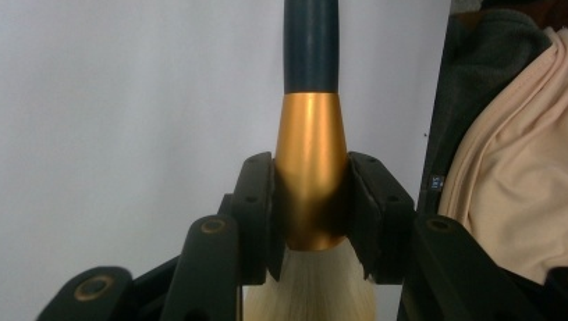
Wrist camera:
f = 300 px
Please determine how far apart pixel (203, 250) and pixel (131, 220) are. Report lengths in millimeters. Just the number. Answer: 130
Please determine how far apart pixel (224, 231) and pixel (535, 42) are. Report lengths in millimeters. Just the number. Answer: 285
Please determine how far apart pixel (510, 103) and pixel (9, 159) are. Report lengths in millimeters. Just the number. Answer: 332
I want the one farther from the camera, pixel (131, 220) or pixel (300, 173). Answer: pixel (131, 220)
